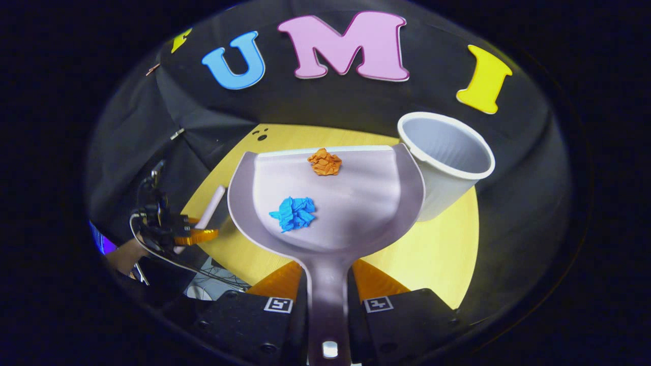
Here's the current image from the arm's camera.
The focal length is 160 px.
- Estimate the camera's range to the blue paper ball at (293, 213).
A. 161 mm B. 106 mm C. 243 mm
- A
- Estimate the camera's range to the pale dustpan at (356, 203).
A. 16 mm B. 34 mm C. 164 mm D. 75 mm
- C
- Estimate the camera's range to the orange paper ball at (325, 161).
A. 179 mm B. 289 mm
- A
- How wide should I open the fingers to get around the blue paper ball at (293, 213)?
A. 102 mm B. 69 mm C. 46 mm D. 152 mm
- C
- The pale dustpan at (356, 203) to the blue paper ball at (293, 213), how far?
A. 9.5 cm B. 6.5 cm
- B
